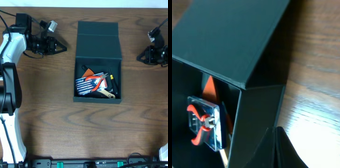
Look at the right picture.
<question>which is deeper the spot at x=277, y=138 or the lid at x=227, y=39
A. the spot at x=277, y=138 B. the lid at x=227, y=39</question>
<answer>B.</answer>
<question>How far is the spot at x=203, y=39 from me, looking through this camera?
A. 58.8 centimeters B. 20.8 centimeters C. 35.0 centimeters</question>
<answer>B.</answer>
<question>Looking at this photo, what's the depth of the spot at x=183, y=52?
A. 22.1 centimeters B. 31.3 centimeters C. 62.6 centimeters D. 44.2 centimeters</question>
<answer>A.</answer>
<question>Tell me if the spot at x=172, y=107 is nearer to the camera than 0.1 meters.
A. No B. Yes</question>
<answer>A.</answer>
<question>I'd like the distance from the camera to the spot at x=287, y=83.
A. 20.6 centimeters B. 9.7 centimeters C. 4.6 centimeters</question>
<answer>A.</answer>
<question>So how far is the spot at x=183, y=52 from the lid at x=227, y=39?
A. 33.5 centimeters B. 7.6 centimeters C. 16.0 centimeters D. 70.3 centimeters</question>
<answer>B.</answer>
